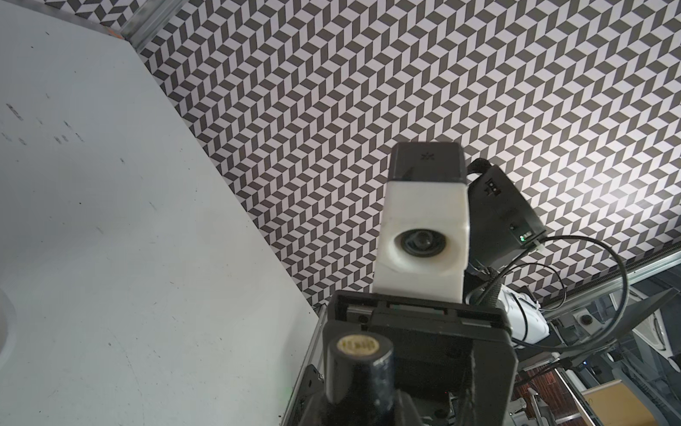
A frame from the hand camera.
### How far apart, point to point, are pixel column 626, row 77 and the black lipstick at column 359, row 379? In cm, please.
Roughly 80.0 cm.

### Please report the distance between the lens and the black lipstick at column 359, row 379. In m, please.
Roughly 0.074 m.

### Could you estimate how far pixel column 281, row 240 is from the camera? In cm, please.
Roughly 76.2 cm.

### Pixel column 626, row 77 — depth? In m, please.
Roughly 0.577 m.

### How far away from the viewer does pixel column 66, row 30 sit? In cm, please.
Roughly 50.9 cm.

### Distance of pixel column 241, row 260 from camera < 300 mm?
No.

